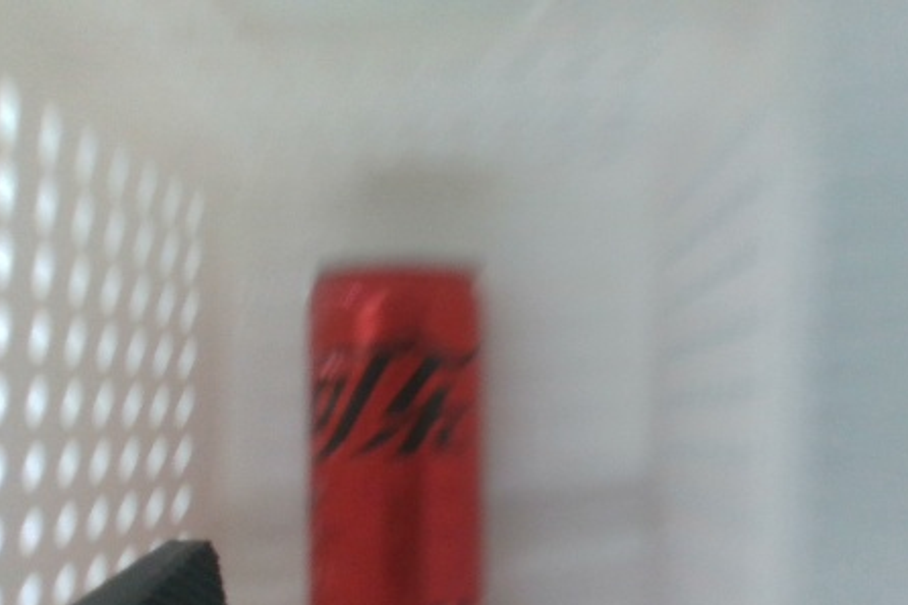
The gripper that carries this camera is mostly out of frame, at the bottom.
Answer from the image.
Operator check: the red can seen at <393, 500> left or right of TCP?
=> left
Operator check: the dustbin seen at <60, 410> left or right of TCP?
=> left
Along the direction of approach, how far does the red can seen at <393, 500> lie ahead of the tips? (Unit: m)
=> 0.129 meters
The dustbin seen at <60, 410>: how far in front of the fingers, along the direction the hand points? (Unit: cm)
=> 11.0 centimeters
